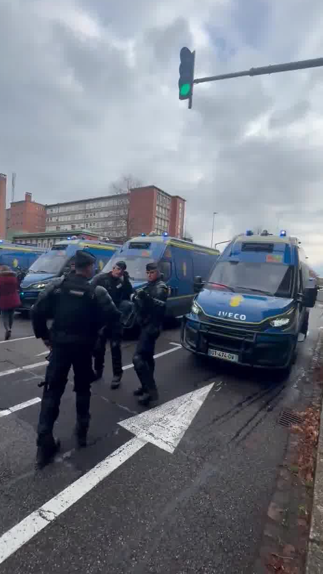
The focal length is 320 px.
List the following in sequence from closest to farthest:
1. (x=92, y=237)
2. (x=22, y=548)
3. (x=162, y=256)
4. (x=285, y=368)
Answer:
(x=22, y=548) → (x=285, y=368) → (x=162, y=256) → (x=92, y=237)

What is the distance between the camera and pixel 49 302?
3.18m

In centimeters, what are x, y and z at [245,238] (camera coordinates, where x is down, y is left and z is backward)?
(-111, -193, -725)

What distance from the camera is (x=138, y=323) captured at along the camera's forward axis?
4663 millimetres

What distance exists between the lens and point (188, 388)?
16.7ft

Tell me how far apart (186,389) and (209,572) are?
9.85 ft

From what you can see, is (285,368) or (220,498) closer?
(220,498)

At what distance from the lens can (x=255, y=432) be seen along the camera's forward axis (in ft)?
12.8

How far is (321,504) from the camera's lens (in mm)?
2515

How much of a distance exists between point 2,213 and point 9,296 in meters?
59.5

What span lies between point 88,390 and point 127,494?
1.08 m

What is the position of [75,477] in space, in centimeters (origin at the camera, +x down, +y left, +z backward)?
(170, 76, -283)

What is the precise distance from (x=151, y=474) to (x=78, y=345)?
54.8 inches

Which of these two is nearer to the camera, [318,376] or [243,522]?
[243,522]

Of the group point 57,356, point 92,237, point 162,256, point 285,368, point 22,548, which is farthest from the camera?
point 92,237

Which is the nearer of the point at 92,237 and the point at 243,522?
the point at 243,522

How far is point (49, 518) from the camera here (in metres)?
2.36

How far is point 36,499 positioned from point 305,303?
5.47 metres

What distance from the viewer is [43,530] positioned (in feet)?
7.38

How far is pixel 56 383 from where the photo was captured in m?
3.15

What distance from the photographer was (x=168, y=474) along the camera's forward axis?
296 centimetres

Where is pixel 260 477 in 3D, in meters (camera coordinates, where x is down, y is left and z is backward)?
(1.82, -0.95, -3.03)

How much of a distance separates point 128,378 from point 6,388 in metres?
1.88
